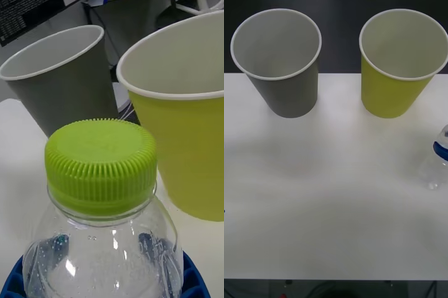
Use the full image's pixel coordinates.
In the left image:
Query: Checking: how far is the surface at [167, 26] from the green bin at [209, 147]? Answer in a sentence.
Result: A straight line from the surface at [167, 26] to the green bin at [209, 147] would be 200 millimeters long.
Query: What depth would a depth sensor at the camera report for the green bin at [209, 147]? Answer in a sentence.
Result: The green bin at [209, 147] is at a depth of 256 millimeters.
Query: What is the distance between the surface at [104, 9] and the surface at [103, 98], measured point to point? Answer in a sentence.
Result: The surface at [103, 98] lies at a distance from the surface at [104, 9] of about 2424 millimeters.
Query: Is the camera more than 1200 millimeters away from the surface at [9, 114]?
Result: No
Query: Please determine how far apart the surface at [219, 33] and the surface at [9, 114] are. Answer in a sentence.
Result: The direct distance between the surface at [219, 33] and the surface at [9, 114] works out to 737 millimeters.
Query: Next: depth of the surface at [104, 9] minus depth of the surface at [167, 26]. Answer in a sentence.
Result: Taking the surface at [167, 26] as the reference, the surface at [104, 9] is farther away by 2164 millimeters.
